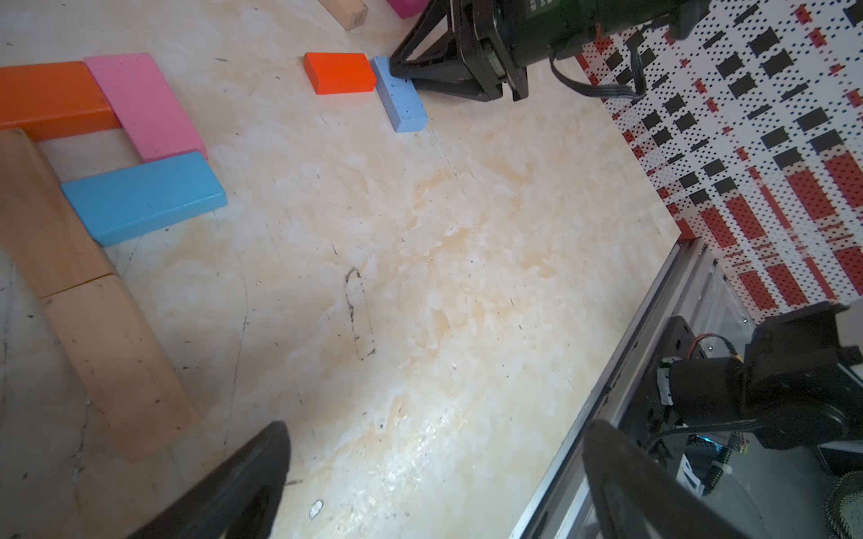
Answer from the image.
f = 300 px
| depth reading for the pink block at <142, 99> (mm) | 164 |
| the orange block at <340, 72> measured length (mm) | 52 |
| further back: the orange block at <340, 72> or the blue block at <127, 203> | orange block |
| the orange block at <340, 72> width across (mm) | 30 |
